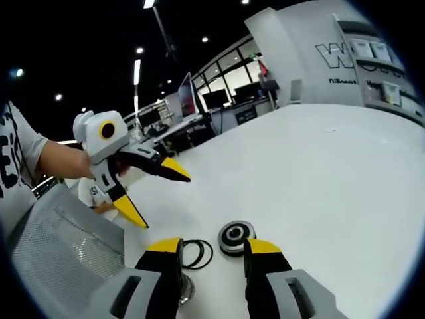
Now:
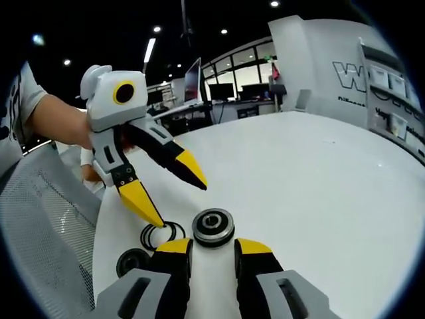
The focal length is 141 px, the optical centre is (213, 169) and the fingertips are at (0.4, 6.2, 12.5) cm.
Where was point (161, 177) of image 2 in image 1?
[177, 197]
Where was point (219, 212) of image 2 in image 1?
[240, 224]
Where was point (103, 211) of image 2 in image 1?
[126, 239]
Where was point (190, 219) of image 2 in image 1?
[215, 234]
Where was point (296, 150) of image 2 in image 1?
[299, 147]
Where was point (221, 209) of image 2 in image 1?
[241, 221]
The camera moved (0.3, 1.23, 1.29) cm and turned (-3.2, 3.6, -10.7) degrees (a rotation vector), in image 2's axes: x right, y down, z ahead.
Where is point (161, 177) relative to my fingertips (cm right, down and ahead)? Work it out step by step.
Same point in image 1: (177, 197)
Lens distortion: small
Without the rotation = (177, 197) rotated by (3.2, -3.6, 10.7) degrees = (164, 181)
Disparity in y = 181 − 177 = 4 px, too small to triangulate
Estimated depth ≈ 26.1 cm
Right of the camera ≈ -10.3 cm
Down from the camera ≈ 1.5 cm
Offset = (right, down, depth) − fingertips = (-10.3, 1.5, 26.1) − (0.4, 6.2, 12.5) = (-10.7, -4.7, 13.6) cm
Would the fingertips close on that exact spot? no
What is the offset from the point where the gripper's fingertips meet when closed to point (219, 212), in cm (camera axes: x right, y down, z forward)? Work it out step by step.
Same point in image 1: (240, 224)
Lens distortion: small
Without the rotation = (240, 224) rotated by (3.2, -3.6, 10.7) degrees = (221, 218)
Disparity in y = 218 − 212 = 6 px, too small to triangulate
Estimated depth ≈ 13.8 cm
Right of the camera = (x − centre x) × depth / focal length = (219 − 213) × 13.8 / 141 = 0.6 cm
Down from the camera = (y − centre y) × depth / focal length = (212 − 169) × 13.8 / 141 = 4.2 cm
Offset = (right, down, depth) − fingertips = (0.6, 4.2, 13.8) − (0.4, 6.2, 12.5) = (0.2, -2.0, 1.3) cm
Would the fingertips close on that exact spot? no
